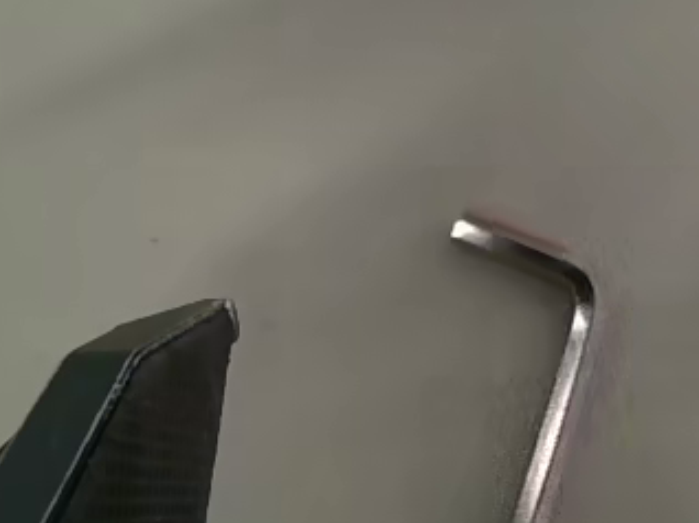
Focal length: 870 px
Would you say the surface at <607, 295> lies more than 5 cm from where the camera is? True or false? True.
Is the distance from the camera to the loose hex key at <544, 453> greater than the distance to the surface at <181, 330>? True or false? True.
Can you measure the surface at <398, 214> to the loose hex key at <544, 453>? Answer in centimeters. 4.4 cm.
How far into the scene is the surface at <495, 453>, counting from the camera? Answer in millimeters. 126 mm.
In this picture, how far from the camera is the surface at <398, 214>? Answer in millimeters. 140 mm.
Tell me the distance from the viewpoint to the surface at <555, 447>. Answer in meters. 0.126 m.
